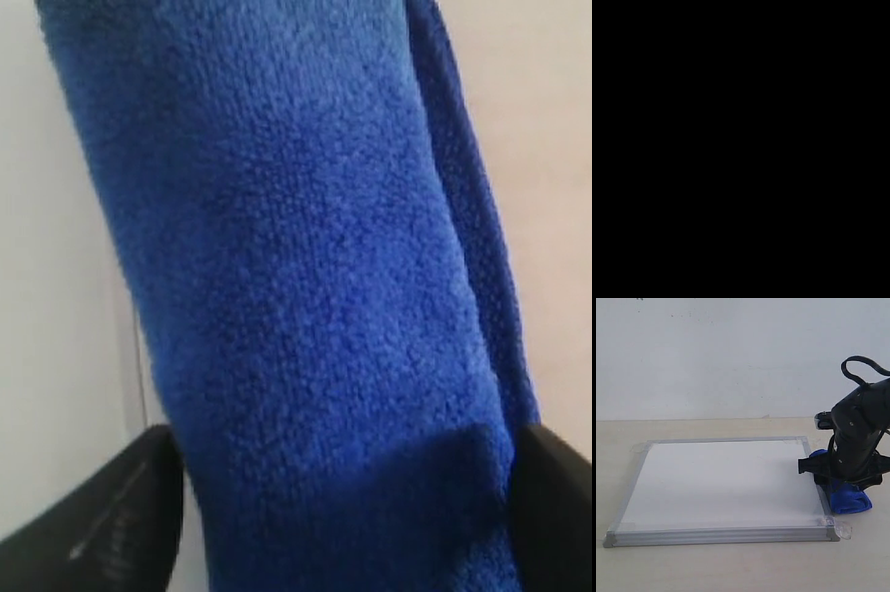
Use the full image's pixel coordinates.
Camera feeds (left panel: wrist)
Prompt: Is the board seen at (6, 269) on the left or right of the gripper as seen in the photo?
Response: Left

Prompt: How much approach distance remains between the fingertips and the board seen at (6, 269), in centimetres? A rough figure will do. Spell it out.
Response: Four centimetres

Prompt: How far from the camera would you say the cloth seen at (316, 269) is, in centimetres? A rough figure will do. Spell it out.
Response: Eleven centimetres

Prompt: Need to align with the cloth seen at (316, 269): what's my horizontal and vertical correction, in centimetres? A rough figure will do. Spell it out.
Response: Left one centimetre and up four centimetres

